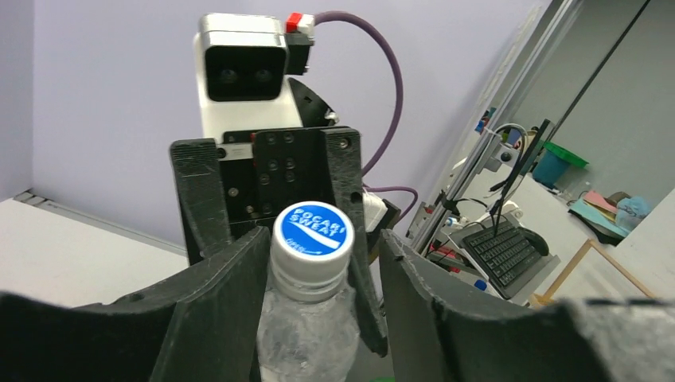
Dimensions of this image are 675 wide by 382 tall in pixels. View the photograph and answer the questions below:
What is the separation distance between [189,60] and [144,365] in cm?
84.9

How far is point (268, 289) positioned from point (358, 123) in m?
0.779

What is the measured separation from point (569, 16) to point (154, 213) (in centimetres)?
108.1

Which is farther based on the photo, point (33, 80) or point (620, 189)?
point (620, 189)

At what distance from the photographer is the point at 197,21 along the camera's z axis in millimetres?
740

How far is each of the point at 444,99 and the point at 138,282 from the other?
85.2cm

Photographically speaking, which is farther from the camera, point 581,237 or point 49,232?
point 581,237

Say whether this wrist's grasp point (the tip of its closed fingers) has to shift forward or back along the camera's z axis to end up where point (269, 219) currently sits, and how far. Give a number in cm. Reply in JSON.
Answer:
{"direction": "forward", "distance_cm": 5.2}

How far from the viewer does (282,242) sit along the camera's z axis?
0.117m

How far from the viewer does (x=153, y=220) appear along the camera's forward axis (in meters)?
0.958

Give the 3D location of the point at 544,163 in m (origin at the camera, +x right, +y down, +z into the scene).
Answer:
(1.914, -0.292, 3.136)

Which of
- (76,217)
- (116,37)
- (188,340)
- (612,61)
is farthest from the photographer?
(612,61)

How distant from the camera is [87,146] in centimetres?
87.3

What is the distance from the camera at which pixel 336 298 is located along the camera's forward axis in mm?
134

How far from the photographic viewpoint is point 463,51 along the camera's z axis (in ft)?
2.619

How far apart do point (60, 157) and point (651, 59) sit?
390.5 cm

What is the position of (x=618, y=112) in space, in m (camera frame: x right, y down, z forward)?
(2.370, -0.692, 2.845)

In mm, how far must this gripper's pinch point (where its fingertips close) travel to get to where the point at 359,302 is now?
42

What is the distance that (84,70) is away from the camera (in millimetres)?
791

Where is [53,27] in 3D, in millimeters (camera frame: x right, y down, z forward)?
(-623, -371, 752)

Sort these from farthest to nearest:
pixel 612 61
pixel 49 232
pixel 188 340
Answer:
pixel 612 61
pixel 49 232
pixel 188 340

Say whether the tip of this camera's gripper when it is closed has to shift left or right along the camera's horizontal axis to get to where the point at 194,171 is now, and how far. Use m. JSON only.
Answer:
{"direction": "left", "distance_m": 0.064}

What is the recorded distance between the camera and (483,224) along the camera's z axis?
831 mm

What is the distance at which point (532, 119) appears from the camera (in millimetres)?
3632

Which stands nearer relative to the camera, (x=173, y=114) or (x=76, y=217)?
(x=173, y=114)

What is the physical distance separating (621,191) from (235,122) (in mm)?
3250

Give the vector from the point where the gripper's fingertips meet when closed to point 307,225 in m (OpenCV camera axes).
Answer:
(-0.005, -0.006, -0.025)
